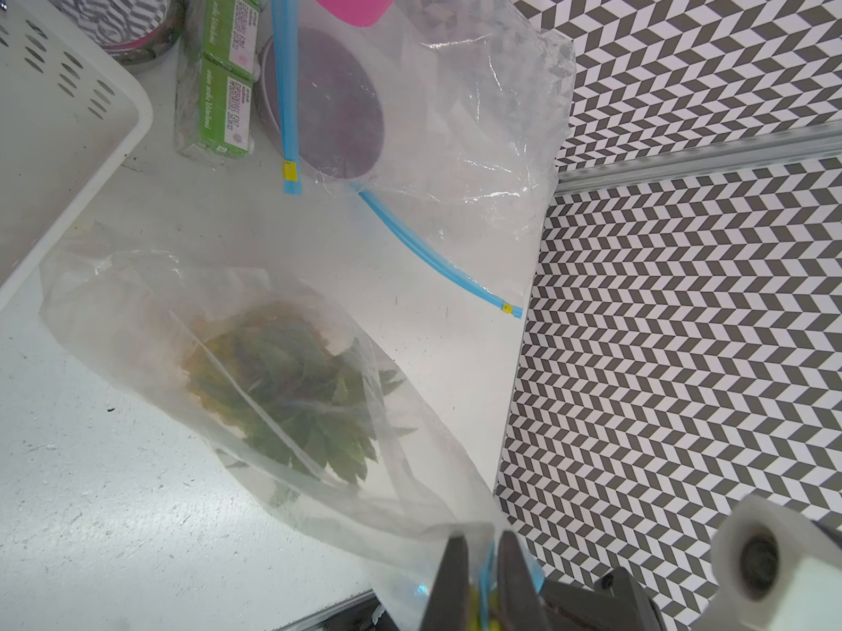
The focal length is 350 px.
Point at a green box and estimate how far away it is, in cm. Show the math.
Position in the image: (220, 30)
Endpoints: (185, 35), (255, 41)
Size in the image = √((255 − 185)² + (41 − 35)²) = 70 px
Physical size ≈ 4.9 cm
Distance = focal length × physical size / size in the image = 350 × 4.9 / 70 = 24.5 cm
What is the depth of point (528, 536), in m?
0.76
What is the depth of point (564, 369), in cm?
74.3
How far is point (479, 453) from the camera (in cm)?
68.8
